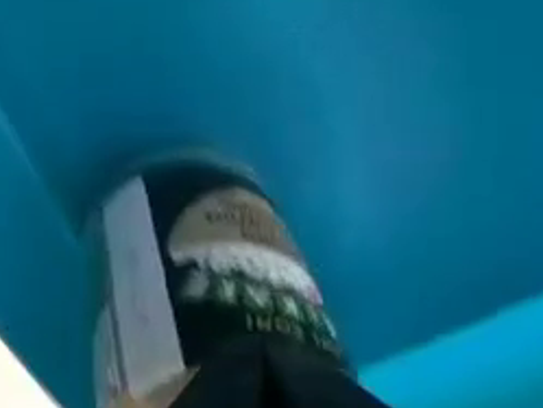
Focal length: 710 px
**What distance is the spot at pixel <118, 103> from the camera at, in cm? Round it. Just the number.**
19

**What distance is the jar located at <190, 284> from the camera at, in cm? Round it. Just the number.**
14

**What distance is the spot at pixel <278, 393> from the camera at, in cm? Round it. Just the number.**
9

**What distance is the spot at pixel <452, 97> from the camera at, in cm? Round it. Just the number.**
22

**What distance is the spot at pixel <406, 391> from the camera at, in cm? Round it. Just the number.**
29

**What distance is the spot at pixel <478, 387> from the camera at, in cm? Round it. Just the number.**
28

